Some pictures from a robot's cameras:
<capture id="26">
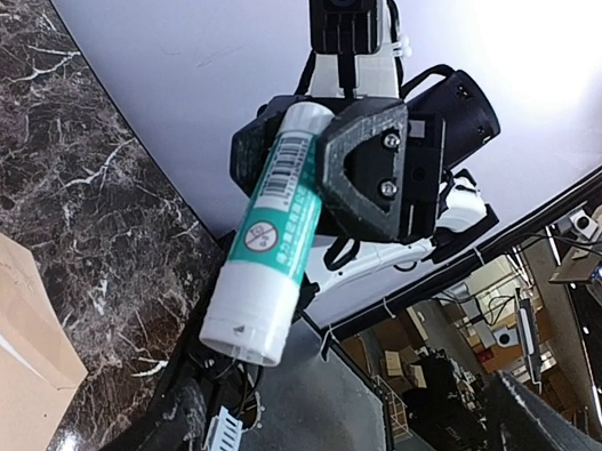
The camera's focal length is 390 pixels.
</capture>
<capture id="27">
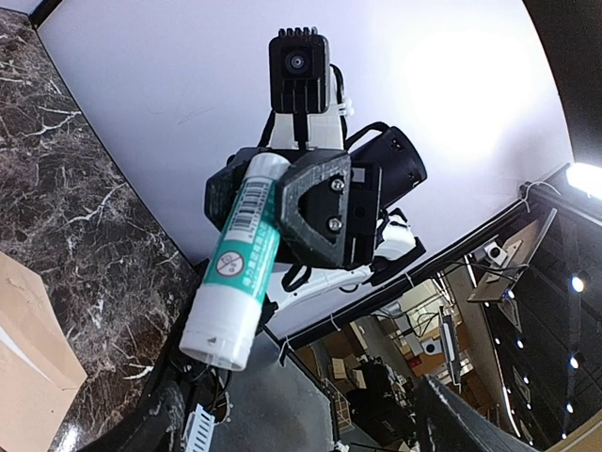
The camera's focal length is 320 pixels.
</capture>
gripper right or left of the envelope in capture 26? right
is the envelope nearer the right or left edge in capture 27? left
